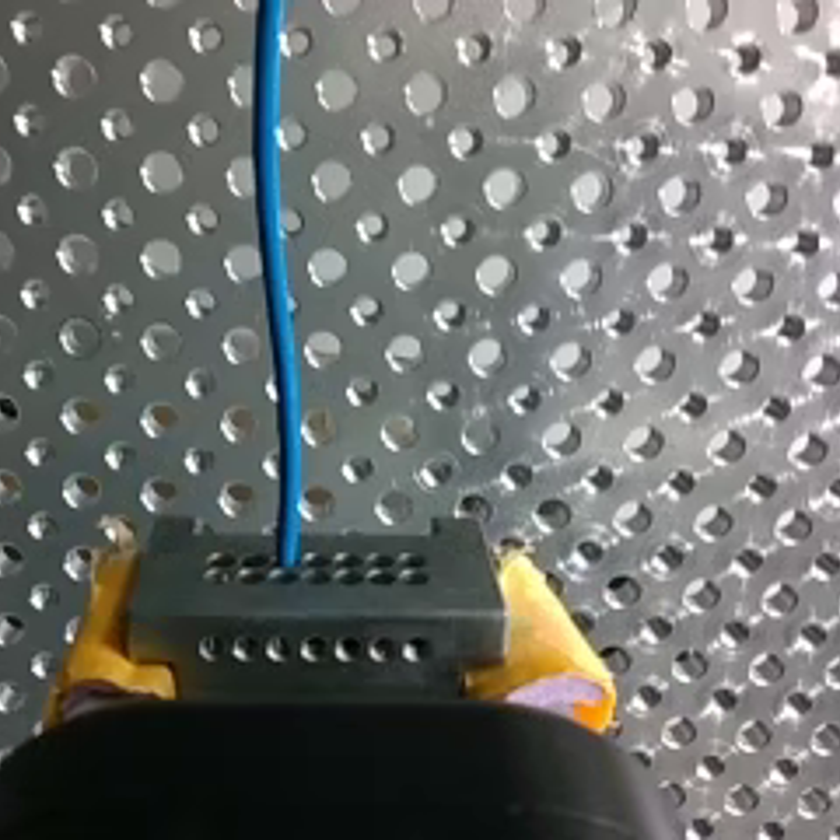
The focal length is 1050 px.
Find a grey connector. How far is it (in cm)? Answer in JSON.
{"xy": [313, 586], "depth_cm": 12.5}
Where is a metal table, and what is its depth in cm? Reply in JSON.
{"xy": [775, 351], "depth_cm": 25.5}
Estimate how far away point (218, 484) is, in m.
0.27
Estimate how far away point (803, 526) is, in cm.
26.9
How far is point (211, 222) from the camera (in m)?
0.25
